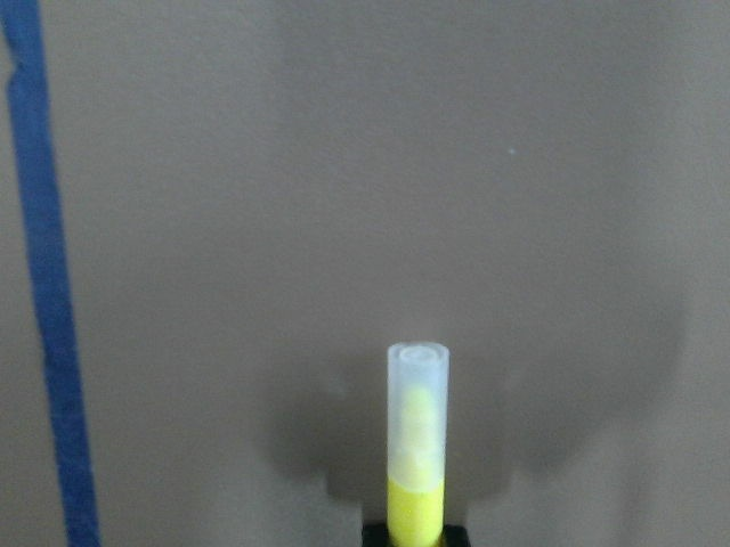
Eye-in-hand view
(1) How much distance separates the camera from pixel (366, 496) in mm?
Solution: Roughly 155 mm.
(2) How far does the camera sit from pixel (519, 328) in mm?
Solution: Roughly 144 mm.
(3) How far is pixel (496, 163) from where the picture was taken in mm?
Solution: Roughly 133 mm.
(4) depth of pixel (162, 227)
Give it in mm.
Solution: Roughly 135 mm.
(5) How far does pixel (319, 358) lie from the point of view of this shot in mm?
Solution: Roughly 145 mm.
(6) Is the separation between pixel (251, 443) and the camera under 320 mm? Reply YES or NO.
Solution: YES.
(7) Depth estimate for pixel (445, 215), please. Give it in mm.
Solution: Roughly 136 mm.
(8) If you stretched a string from pixel (366, 496) straight to pixel (319, 358), how long would it be in mm?
Solution: Roughly 46 mm.
